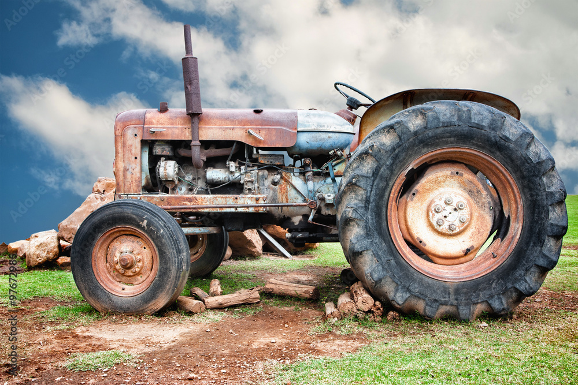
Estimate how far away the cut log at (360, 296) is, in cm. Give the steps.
Endpoints: (352, 285), (369, 309)
True size ≈ 23.9 cm
Size in pixels = √((369 − 352)² + (309 − 285)²) = 29 px
Focal length ≈ 400 px
Distance from the camera = focal length × true size ÷ size in pixels = 400 × 23.9 ÷ 29 = 329.7 cm
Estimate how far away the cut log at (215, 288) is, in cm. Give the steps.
Endpoints: (215, 278), (215, 295)
True size ≈ 17.5 cm
Size in pixels = 295 − 278 = 17 px
Distance from the camera = focal length × true size ÷ size in pixels = 400 × 17.5 ÷ 17 = 411.8 cm
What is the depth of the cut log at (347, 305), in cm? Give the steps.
Endpoints: (347, 292), (347, 316)
True size ≈ 19.7 cm
Size in pixels = 316 − 292 = 24 px
Distance from the camera = focal length × true size ÷ size in pixels = 400 × 19.7 ÷ 24 = 328.3 cm
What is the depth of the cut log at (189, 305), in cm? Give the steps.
Endpoints: (176, 303), (205, 307)
True size ≈ 25.9 cm
Size in pixels = √((205 − 176)² + (307 − 303)²) = 29 px
Distance from the camera = focal length × true size ÷ size in pixels = 400 × 25.9 ÷ 29 = 357.2 cm
